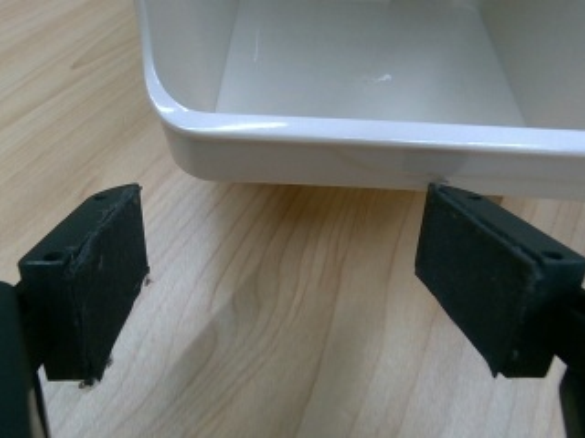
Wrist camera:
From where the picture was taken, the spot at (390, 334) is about 12.9cm away.
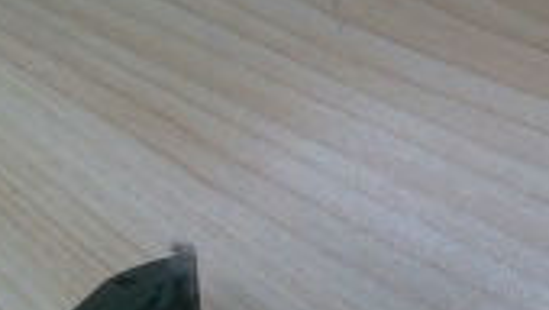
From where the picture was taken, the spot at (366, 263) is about 15.1cm away.
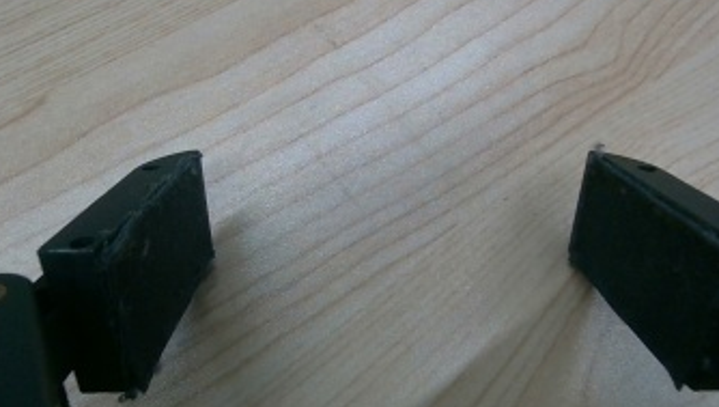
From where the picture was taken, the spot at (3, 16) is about 13.1cm away.
